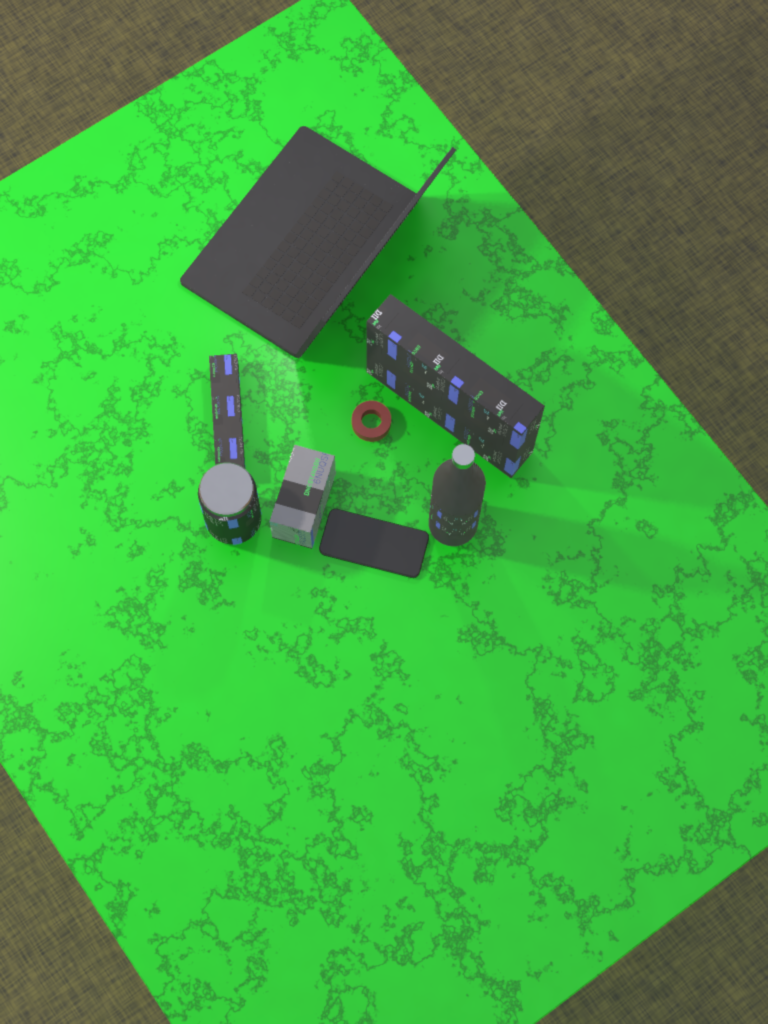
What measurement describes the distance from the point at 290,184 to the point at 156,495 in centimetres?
56.6

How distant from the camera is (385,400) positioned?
8.979 feet

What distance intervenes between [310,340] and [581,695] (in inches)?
26.35

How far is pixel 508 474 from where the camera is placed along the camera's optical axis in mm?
2689

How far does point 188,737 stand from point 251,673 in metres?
0.132

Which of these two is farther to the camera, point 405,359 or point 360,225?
point 360,225

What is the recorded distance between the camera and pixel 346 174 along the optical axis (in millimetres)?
2848

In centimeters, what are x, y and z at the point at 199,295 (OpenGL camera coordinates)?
(-29.3, 34.4, -278.1)

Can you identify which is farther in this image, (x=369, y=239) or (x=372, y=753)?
(x=369, y=239)

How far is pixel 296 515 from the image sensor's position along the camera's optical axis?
258.8 cm

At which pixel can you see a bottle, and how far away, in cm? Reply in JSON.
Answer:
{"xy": [456, 498], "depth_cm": 247.2}

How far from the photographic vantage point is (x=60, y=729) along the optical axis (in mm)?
2568

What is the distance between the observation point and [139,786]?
2.543 metres

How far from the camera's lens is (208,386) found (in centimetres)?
274.1

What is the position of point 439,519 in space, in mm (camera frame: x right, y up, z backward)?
(81, -11, -2568)

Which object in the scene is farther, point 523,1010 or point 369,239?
point 369,239

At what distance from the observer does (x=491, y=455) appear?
267.2cm

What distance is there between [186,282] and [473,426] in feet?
1.747
